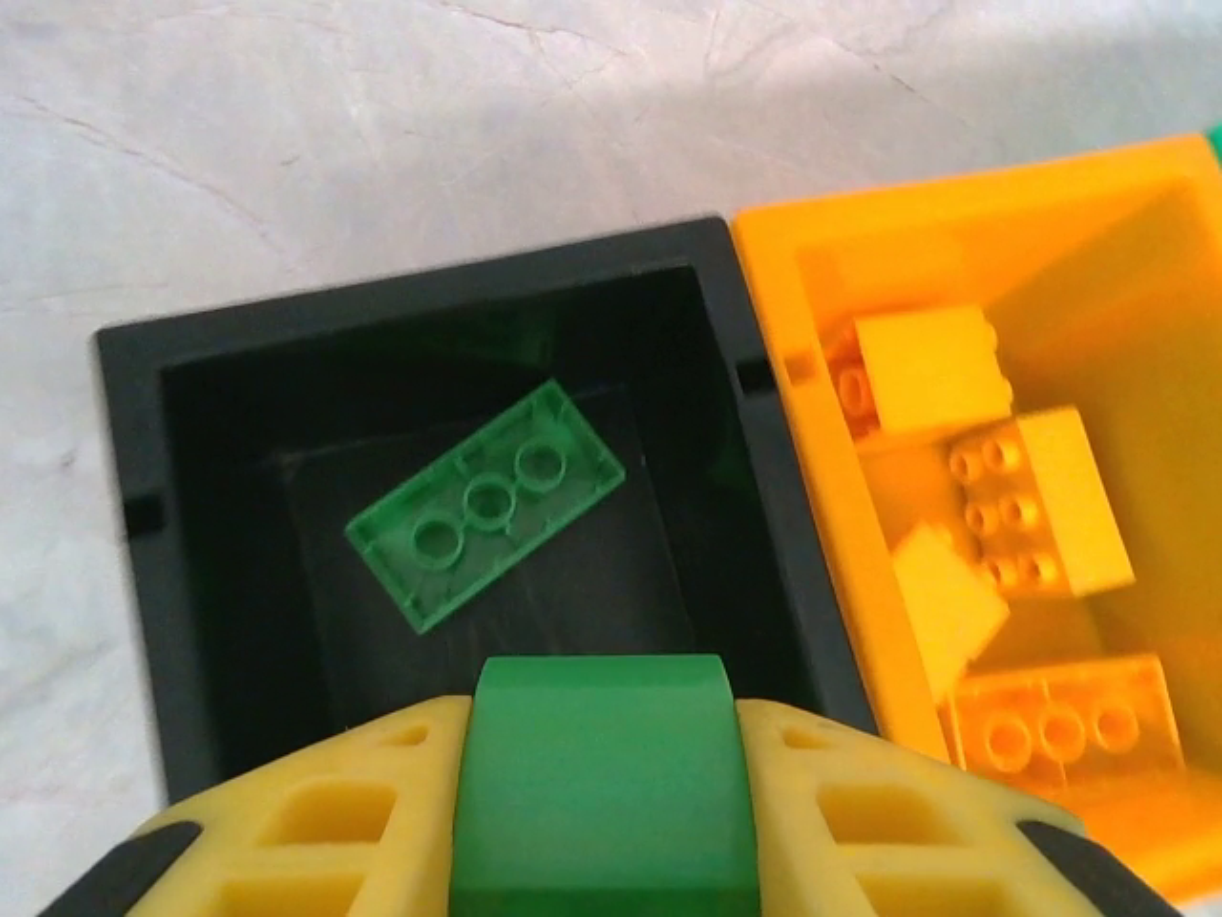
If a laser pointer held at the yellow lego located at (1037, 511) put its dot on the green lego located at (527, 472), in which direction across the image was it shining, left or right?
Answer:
left
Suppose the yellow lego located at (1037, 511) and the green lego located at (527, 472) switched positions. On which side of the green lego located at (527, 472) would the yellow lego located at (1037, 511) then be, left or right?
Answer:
left
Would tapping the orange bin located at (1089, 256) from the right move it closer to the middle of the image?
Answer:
yes
